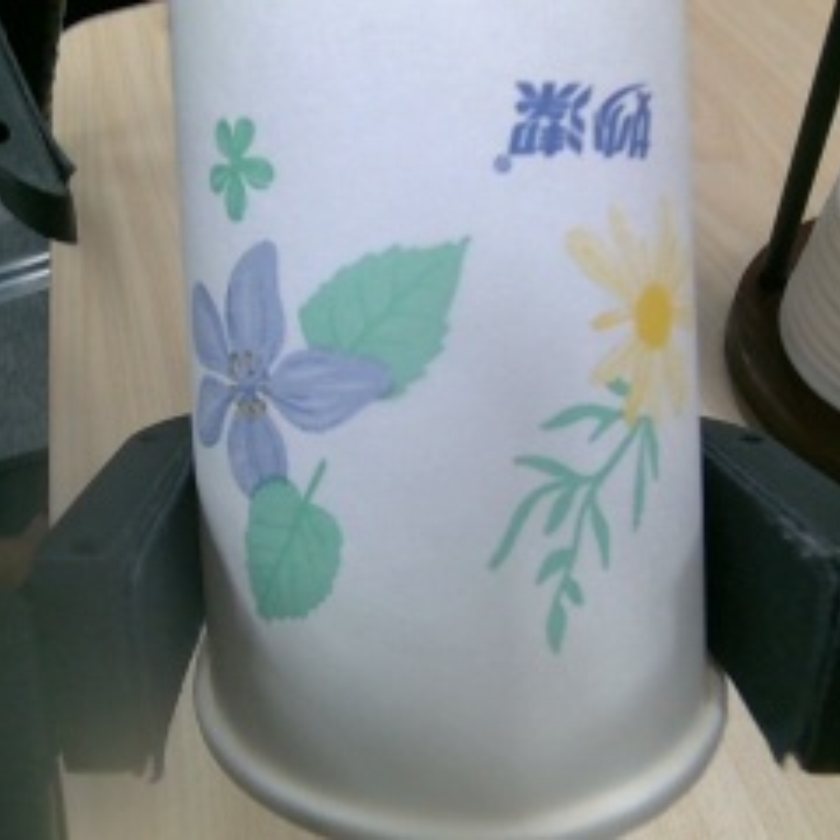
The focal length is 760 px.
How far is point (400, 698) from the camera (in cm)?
5.9
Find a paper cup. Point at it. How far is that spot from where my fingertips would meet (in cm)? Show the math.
Where the fingertips would meet: pixel (436, 463), depth: about 11.2 cm
Paper cup: pixel (463, 684), depth: about 5.8 cm
Forward = object depth - fingertip depth = 5.8 - 11.2 = -5.4 cm
Right of the fingertips: about -0.2 cm
Down from the fingertips: about 1.4 cm
Distance = sqrt(forward^2 + right^2 + down^2) = sqrt((-5.4)^2 + (-0.2)^2 + 1.4^2) = 5.6 cm
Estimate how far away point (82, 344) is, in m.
0.260
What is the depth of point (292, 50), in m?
0.055
